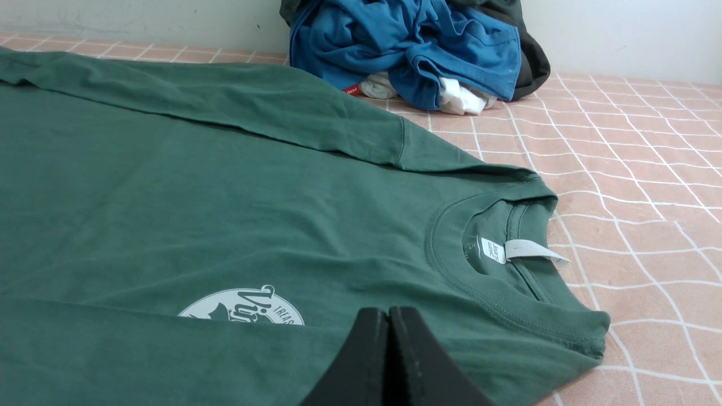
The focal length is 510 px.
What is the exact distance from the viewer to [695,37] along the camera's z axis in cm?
70.0

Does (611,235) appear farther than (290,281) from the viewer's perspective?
Yes

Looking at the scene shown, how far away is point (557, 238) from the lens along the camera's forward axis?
407mm

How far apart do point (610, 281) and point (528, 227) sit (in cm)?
7.3

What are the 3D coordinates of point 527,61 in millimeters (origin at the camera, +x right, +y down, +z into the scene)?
(191, -185, 629)

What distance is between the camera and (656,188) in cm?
47.6

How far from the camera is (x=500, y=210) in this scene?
429mm

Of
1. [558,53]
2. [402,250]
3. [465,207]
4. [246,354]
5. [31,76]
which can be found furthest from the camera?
[558,53]

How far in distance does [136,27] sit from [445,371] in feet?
2.63

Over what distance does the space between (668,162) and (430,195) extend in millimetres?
262

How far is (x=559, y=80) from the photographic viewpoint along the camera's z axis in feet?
2.30

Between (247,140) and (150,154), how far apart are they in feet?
0.29

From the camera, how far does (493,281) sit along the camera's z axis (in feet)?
1.15

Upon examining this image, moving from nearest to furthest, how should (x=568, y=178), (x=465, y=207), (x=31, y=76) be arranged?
(x=465, y=207) → (x=568, y=178) → (x=31, y=76)

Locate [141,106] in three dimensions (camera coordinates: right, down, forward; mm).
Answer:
(-237, -109, 530)

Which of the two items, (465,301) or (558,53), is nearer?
(465,301)

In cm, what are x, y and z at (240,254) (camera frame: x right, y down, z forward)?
(-9.3, 3.0, 36.2)

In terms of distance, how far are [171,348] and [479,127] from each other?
1.292ft

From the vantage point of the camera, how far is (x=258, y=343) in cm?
29.6

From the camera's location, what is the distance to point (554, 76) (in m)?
0.71

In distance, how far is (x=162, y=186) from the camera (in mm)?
426

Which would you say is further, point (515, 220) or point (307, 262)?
point (515, 220)

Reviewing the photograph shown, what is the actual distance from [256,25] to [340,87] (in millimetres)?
223
